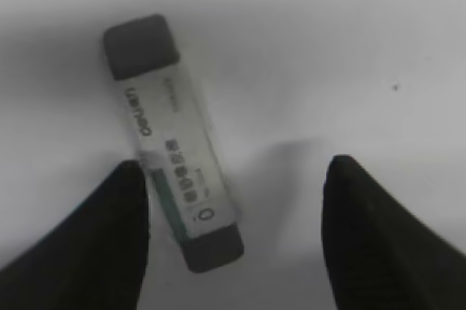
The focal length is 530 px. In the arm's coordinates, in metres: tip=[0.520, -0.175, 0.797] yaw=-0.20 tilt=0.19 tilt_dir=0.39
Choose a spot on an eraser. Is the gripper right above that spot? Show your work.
Eraser: pixel (174, 141)
Going straight down, the gripper lands at: (236, 195)
Gap right in the picture ≈ -0.014 m
Gap up in the picture ≈ 0.015 m
Picture right, in the arm's axes = (cos(yaw), sin(yaw)) = (cos(-0.20), sin(-0.20)) = (0.980, -0.199)
Picture up, in the arm's axes = (-sin(yaw), cos(yaw)) = (0.199, 0.980)
Move = gap right * picture right + gap up * picture up = -0.014 * (0.980, -0.199) + 0.015 * (0.199, 0.980) = (-0.011, 0.017) m
Goal = tip + move = (0.520, -0.175) + (-0.011, 0.017) = (0.509, -0.158) m
Length of the move = sqrt((-0.011)^2 + 0.017^2) = 0.02025 m
Lined up (within 0.02 m)? 0.02025 >= 0.02, so no
